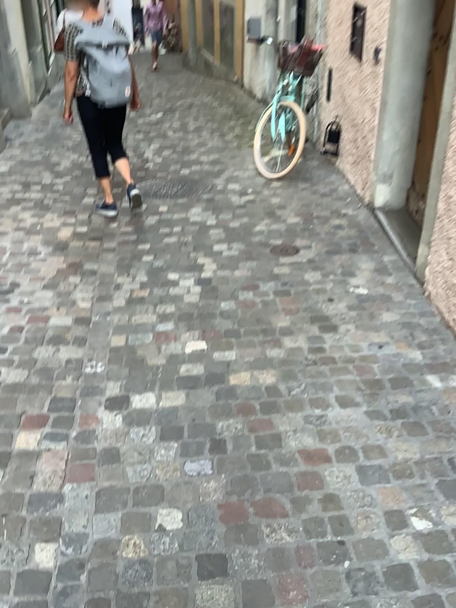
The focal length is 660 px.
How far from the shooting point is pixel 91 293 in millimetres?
3795

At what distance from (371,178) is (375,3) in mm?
1061

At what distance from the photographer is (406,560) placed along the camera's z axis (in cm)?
191

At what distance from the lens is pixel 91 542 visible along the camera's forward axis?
202 centimetres

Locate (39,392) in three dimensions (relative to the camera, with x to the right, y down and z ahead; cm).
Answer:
(-81, 38, 281)

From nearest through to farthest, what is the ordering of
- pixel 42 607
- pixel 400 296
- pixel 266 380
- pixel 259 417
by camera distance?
pixel 42 607
pixel 259 417
pixel 266 380
pixel 400 296

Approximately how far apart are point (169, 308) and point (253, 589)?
1.95 meters

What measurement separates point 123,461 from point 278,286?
1.71 metres

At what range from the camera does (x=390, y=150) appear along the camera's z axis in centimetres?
413

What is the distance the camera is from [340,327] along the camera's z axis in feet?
10.8

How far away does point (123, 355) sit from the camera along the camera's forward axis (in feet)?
10.3

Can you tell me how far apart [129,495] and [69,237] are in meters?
2.86

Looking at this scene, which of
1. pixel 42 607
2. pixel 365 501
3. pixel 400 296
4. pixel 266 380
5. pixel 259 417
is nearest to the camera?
pixel 42 607

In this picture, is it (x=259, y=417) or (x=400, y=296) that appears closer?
(x=259, y=417)

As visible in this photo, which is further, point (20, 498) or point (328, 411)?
point (328, 411)

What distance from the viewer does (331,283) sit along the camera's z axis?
3.81 metres

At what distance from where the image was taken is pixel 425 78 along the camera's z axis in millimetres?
3931

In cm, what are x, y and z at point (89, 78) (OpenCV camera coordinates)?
(-94, -152, 437)

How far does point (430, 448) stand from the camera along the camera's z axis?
2.36 metres

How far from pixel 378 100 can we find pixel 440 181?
144cm

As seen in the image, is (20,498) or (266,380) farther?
(266,380)

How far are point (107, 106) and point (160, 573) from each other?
346cm

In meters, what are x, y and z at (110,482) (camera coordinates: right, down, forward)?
(-0.40, 0.61, 2.28)
